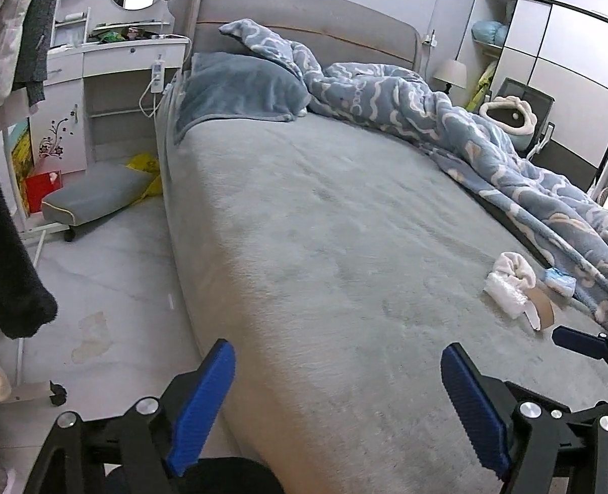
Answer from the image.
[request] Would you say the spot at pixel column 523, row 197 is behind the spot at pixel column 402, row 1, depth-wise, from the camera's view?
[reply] nope
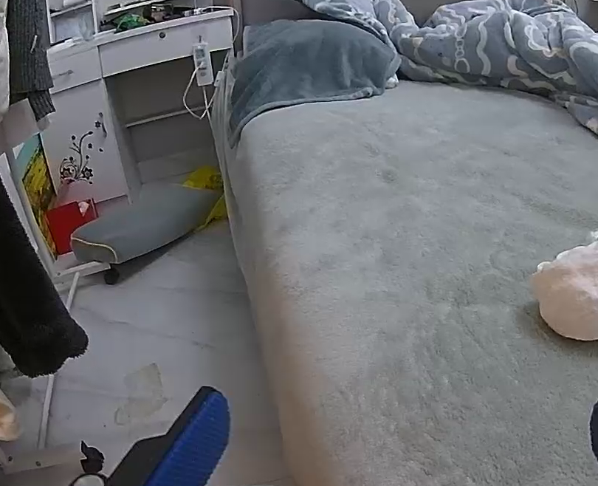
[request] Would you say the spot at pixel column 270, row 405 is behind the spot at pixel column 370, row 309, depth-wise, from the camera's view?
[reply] yep
